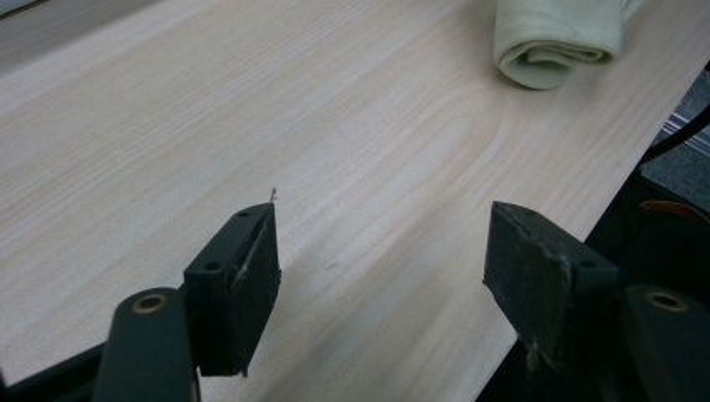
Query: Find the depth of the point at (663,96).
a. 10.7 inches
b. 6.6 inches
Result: b
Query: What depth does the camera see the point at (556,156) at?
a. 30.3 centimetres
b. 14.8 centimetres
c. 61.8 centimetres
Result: b
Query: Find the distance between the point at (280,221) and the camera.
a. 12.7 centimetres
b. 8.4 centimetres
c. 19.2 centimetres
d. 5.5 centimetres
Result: a
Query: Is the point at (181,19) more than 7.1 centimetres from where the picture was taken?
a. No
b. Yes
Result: b
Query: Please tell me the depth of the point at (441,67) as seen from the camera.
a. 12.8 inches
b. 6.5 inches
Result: b
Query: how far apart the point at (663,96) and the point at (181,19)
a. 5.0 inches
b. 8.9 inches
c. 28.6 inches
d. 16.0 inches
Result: b
